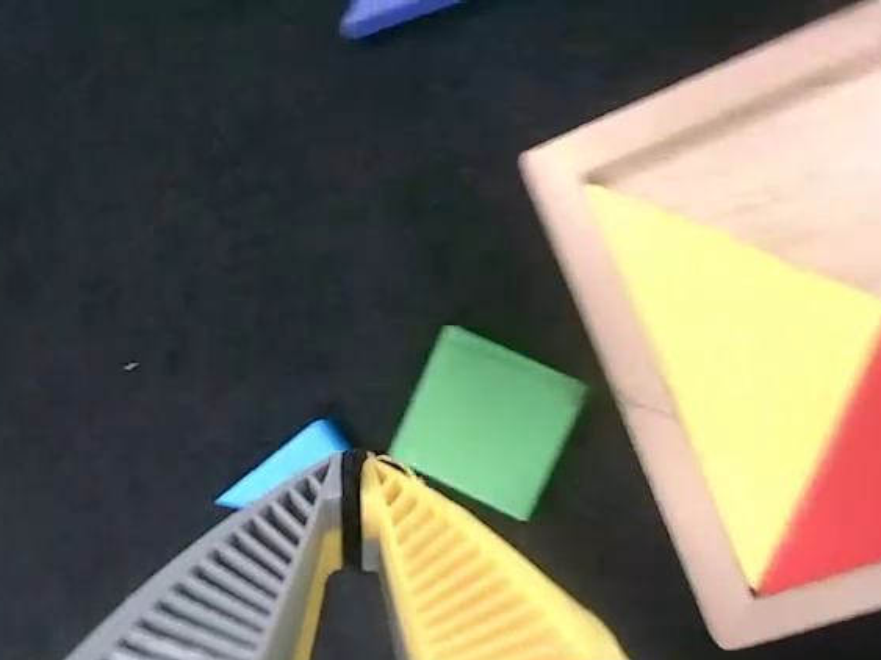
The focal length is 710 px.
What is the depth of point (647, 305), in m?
0.163
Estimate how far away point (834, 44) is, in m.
0.156
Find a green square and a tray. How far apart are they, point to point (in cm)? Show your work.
Green square: pixel (485, 421), depth ≈ 16.5 cm
Tray: pixel (576, 258), depth ≈ 16.4 cm
Difference in the image plane ≈ 4.3 cm
Depth difference = 16.5 - 16.4 = 0.1 cm
Total distance = sqrt(difference in the image plane^2 + depth difference^2) = sqrt(4.3^2 + 0.1^2) = 4.3 cm
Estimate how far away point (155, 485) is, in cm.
18.6
